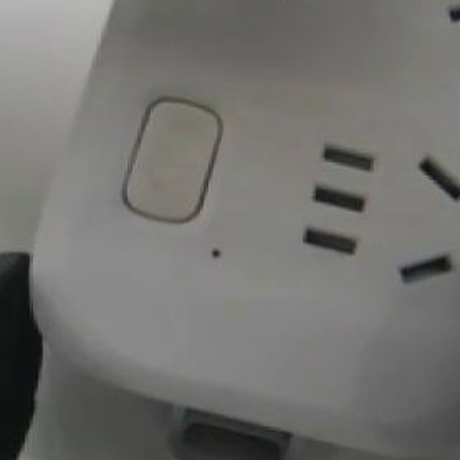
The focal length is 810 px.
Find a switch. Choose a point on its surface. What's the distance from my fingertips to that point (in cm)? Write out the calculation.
Where the fingertips would meet: at (284, 340), depth ≈ 12.0 cm
Switch: at (167, 177), depth ≈ 11.0 cm
Forward = object depth − fingertip depth = 11.0 − 12.0 = -1.0 cm
Right of the fingertips ≈ -1.6 cm
Down from the fingertips ≈ -2.5 cm
Distance = √(forward² + right² + down²) = √((-1.0)² + (-1.6)² + (-2.5)²) = 3.1 cm
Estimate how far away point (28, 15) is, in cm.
15.2
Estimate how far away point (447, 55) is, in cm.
12.0
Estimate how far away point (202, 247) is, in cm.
10.8
